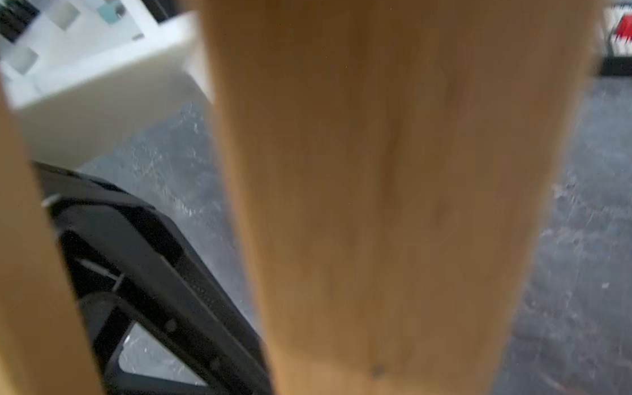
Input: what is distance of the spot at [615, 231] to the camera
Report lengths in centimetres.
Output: 22.4
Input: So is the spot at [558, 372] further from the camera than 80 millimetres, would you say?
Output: yes
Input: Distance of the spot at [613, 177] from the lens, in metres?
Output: 0.244
